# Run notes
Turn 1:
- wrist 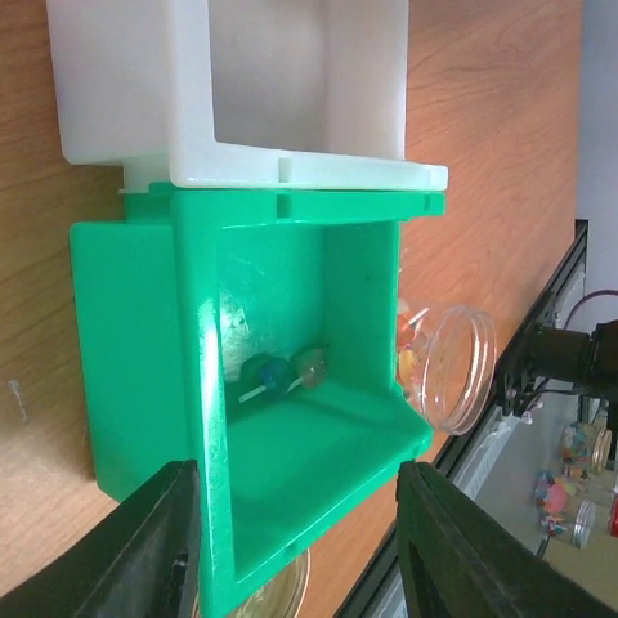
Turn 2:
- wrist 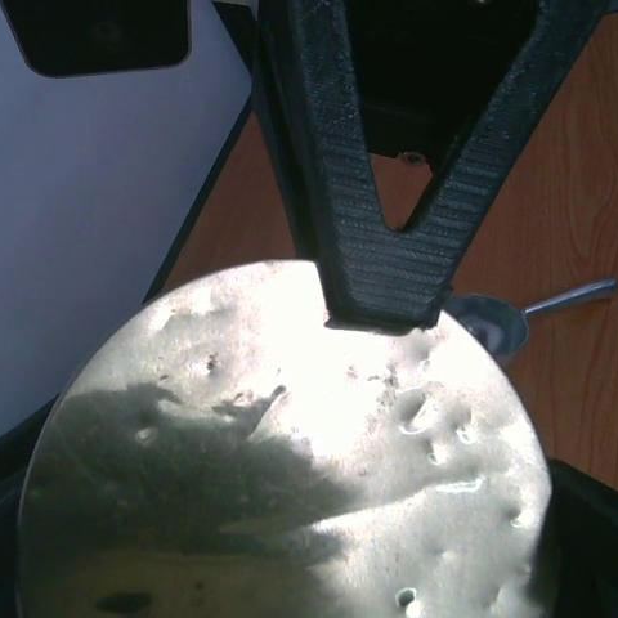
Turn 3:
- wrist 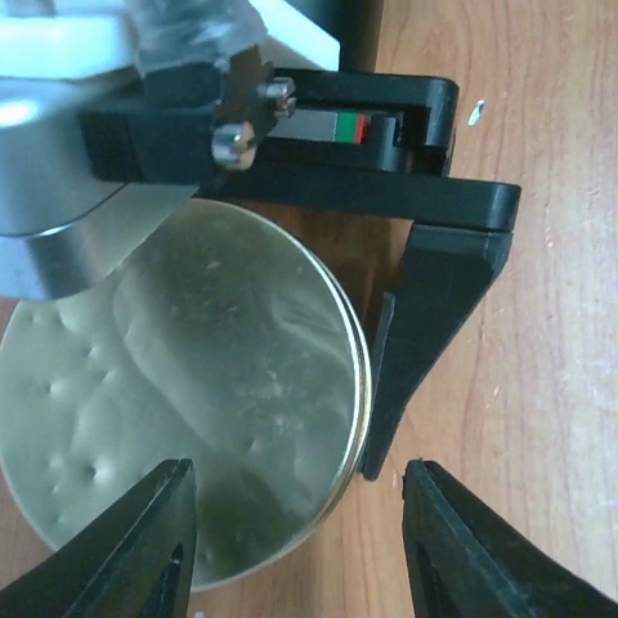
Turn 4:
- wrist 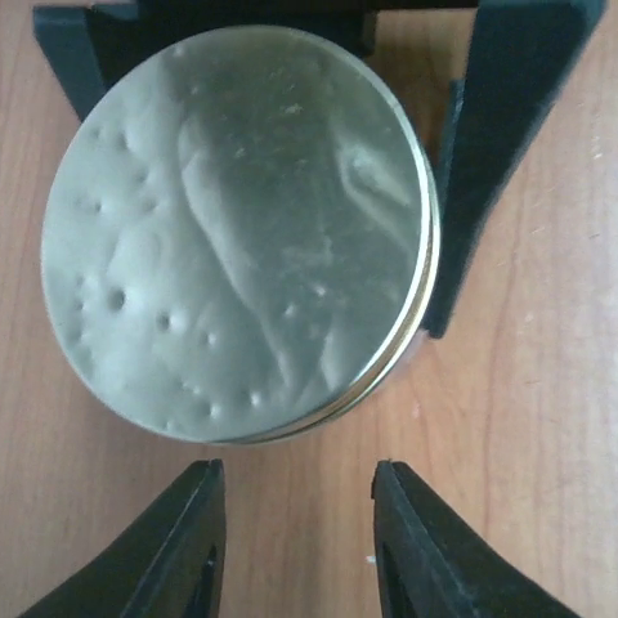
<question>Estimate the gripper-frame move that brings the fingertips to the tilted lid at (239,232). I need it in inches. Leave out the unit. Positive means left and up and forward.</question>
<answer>[0, 2, 1]</answer>
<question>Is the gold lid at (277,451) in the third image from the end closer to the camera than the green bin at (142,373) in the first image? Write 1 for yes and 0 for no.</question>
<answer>1</answer>
